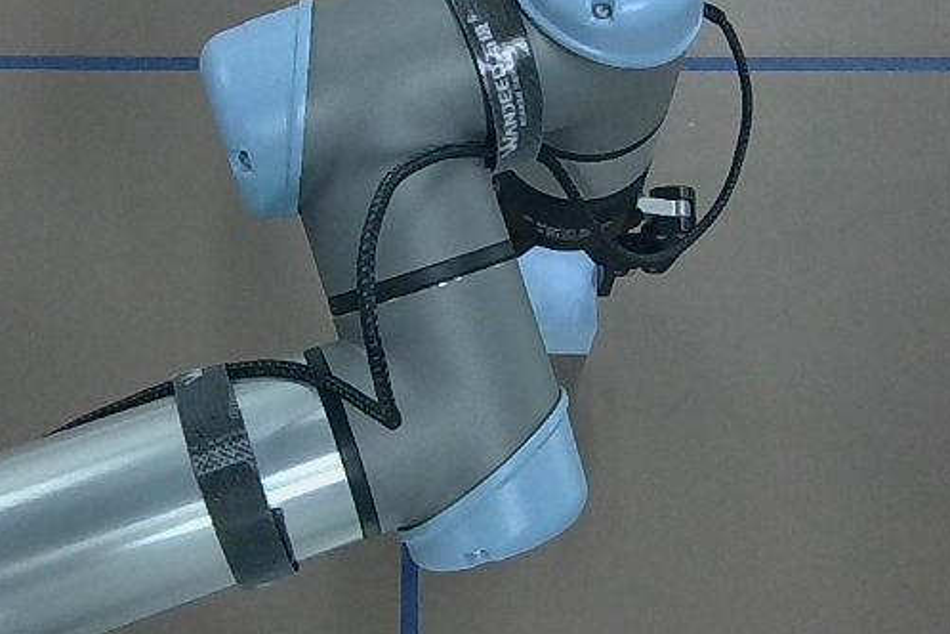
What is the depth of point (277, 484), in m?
0.475
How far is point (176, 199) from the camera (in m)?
0.863
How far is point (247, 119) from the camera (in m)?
0.482
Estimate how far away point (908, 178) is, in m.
0.875
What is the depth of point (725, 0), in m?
0.921
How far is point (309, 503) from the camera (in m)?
0.478
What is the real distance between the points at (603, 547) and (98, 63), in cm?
45.6
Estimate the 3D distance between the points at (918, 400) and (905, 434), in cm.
2.4
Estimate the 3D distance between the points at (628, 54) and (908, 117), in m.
0.464
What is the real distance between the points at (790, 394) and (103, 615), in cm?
48.5
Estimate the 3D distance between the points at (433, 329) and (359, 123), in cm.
8.0
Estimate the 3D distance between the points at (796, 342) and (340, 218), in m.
0.433
